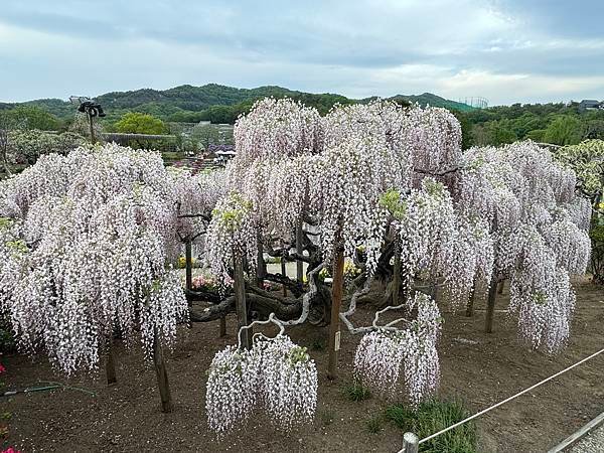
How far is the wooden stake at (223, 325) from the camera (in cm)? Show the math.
Edge pixels: (223, 316), (223, 337)
Real size ≈ 32.1 cm
Apparent size = 337 − 316 = 21 px
Focal length ≈ 440 px
Distance from the camera = focal length × real size ÷ apparent size = 440 × 32.1 ÷ 21 = 672.6 cm
